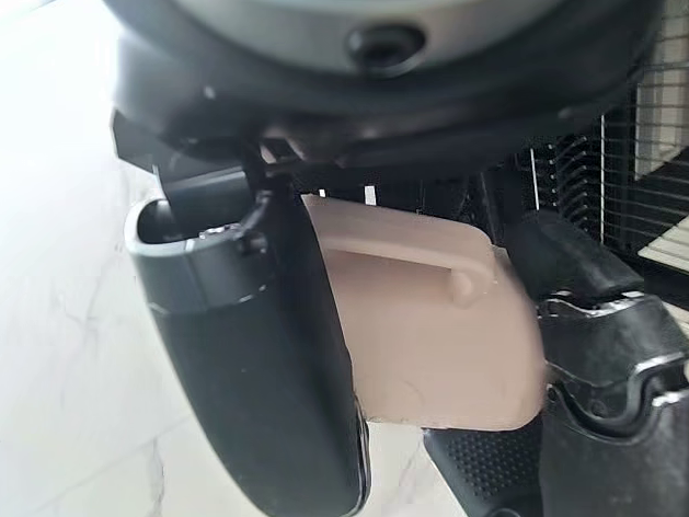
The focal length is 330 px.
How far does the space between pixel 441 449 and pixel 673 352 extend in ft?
0.345

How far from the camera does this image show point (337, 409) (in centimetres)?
7.2

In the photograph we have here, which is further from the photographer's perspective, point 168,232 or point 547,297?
point 547,297

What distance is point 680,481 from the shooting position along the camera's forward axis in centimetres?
8.0

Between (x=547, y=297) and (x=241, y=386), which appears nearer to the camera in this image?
(x=241, y=386)

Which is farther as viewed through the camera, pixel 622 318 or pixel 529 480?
pixel 529 480

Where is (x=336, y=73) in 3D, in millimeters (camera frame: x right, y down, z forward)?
(-1, -26, 47)

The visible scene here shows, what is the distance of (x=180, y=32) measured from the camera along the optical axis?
0.147 ft

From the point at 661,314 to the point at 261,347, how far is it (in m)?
0.109

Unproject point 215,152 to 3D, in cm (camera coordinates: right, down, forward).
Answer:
(-2.2, -1.8, 5.8)

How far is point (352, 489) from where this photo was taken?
3.09 inches

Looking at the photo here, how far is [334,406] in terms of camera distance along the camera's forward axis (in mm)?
71

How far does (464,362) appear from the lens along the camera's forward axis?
9.2cm

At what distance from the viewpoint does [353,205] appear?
0.082 metres

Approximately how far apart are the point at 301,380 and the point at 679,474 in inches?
4.00

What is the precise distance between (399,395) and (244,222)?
0.063m

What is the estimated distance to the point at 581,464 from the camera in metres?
0.096

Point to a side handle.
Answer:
[406,237]
